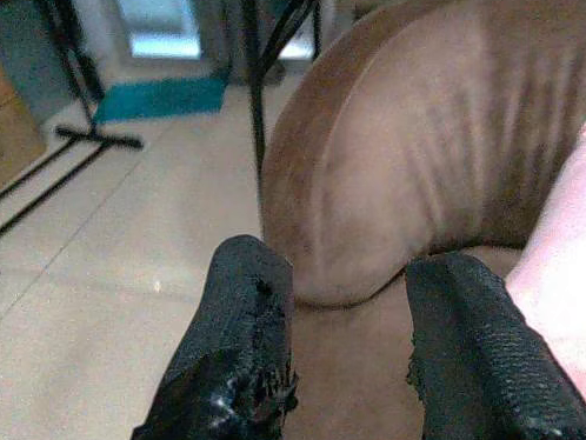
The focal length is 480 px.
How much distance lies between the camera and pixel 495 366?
0.061 m

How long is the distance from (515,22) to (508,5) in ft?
0.077

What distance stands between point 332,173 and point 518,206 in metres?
0.278

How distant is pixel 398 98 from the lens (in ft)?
1.768

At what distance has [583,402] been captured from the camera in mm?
60

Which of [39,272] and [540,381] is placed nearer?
[540,381]

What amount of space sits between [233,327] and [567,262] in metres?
0.424

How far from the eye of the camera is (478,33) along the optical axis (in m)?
0.560

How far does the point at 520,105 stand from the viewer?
57.1 centimetres

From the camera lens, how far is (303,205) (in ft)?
1.703

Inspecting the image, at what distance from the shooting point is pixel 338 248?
1.769 ft

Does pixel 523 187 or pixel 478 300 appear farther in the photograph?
pixel 523 187

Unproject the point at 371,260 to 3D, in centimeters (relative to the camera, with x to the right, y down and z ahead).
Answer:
(9.4, 4.9, 57.0)

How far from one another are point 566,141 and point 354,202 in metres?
0.278

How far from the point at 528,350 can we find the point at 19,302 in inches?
49.78

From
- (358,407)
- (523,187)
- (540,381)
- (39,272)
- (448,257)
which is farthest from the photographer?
(39,272)

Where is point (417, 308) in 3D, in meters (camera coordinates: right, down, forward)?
(0.024, 0.018, 0.093)

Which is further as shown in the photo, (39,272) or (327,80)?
(39,272)

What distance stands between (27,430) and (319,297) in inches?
26.74

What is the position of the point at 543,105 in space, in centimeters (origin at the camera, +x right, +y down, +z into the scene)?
(30.3, -13.9, 56.6)

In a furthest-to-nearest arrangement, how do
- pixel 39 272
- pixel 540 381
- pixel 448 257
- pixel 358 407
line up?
pixel 39 272 → pixel 358 407 → pixel 448 257 → pixel 540 381

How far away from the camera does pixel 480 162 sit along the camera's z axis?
59.7cm

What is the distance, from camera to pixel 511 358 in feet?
0.204
